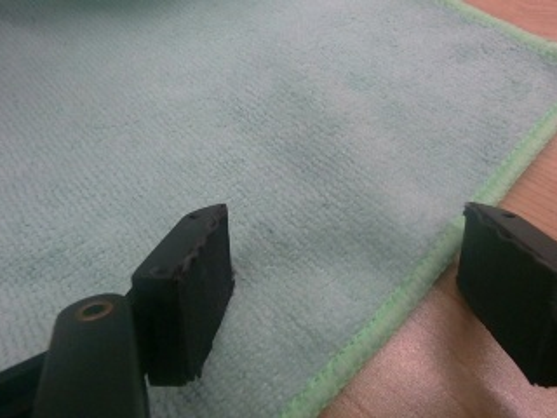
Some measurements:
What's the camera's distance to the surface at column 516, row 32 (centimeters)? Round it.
~15 centimeters
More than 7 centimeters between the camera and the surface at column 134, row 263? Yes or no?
yes
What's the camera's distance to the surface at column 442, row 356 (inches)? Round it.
~4 inches
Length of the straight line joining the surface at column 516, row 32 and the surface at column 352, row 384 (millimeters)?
~157 millimeters
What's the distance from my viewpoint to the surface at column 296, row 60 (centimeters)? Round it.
~15 centimeters
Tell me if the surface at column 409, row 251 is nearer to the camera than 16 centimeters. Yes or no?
yes
